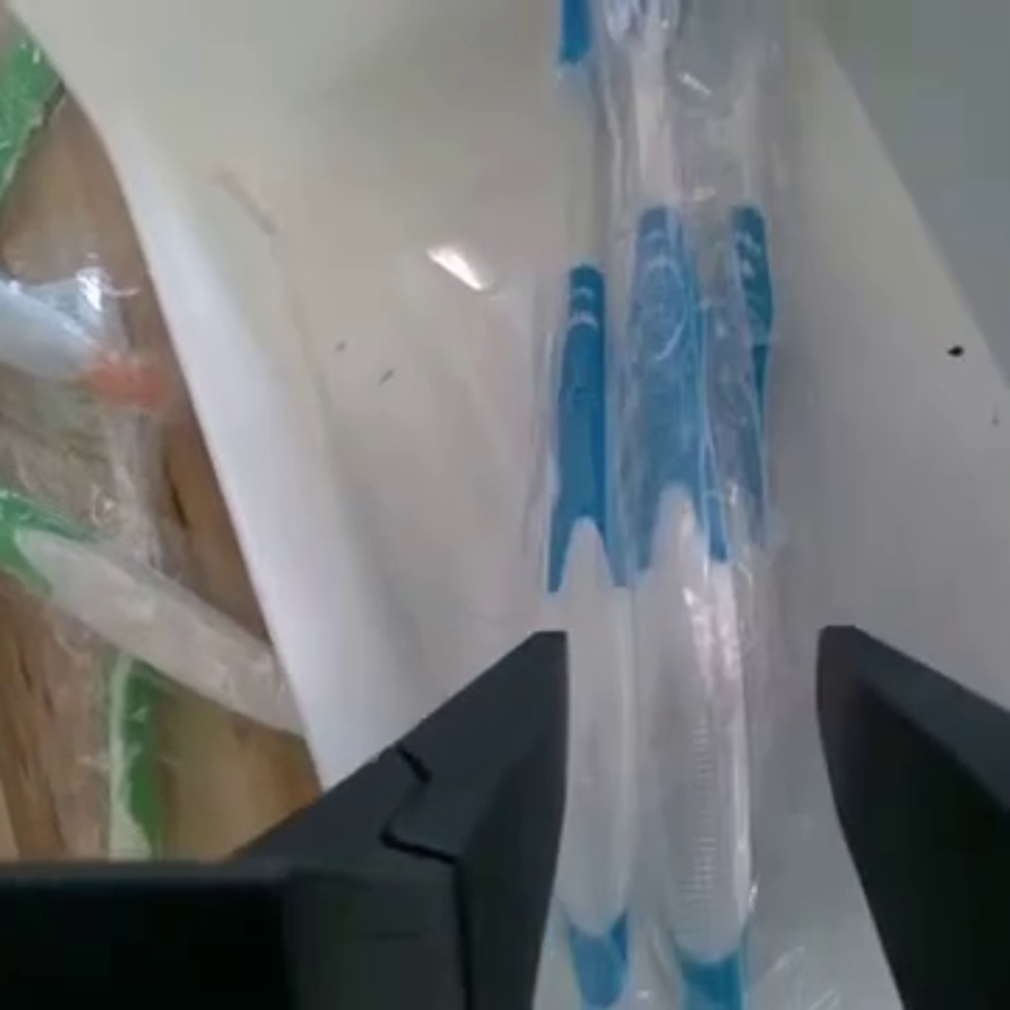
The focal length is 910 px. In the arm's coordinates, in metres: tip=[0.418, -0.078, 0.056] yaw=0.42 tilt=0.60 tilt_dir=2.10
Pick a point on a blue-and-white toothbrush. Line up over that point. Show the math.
Blue-and-white toothbrush: pixel (587, 587)
Going straight down, the gripper lands at: (706, 669)
Error right in the picture: about -0.018 m
Error up in the picture: about 0.014 m
Picture right, in the arm's axes = (cos(yaw), sin(yaw)) = (cos(0.42), sin(0.42)) = (0.913, 0.408)
Picture up, in the arm's axes = (-sin(yaw), cos(yaw)) = (-0.408, 0.913)
Move = error right * picture right + error up * picture up = -0.018 * (0.913, 0.408) + 0.014 * (-0.408, 0.913) = (-0.022, 0.005) m
New position = tip + move = (0.418, -0.078) + (-0.022, 0.005) = (0.396, -0.073) m
Distance to move = sqrt((-0.022)^2 + 0.005^2) = 0.023 m
Lined up already (within 0.02 m)? 0.023 >= 0.02, so no
